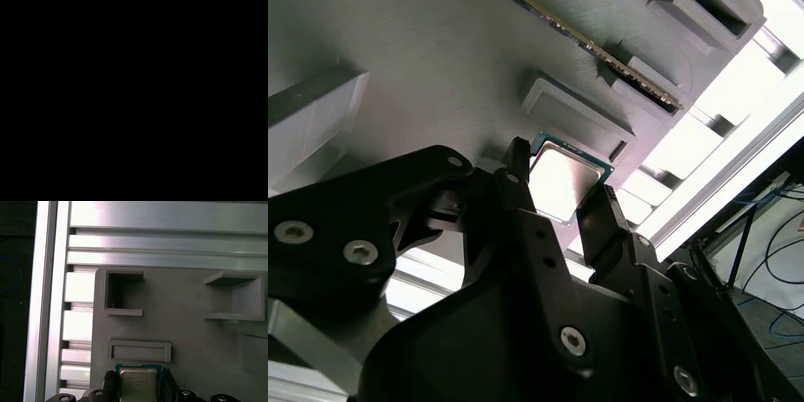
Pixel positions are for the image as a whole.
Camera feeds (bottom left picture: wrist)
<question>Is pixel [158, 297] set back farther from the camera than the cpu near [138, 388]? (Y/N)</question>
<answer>Y</answer>
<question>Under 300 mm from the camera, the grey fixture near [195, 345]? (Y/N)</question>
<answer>Y</answer>
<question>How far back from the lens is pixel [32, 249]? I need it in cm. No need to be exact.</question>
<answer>108 cm</answer>
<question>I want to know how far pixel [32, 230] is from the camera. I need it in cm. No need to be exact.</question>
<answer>108 cm</answer>
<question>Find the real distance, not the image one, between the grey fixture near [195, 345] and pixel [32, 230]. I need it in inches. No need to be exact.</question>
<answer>47 in</answer>
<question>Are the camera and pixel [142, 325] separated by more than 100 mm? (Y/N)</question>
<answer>Y</answer>
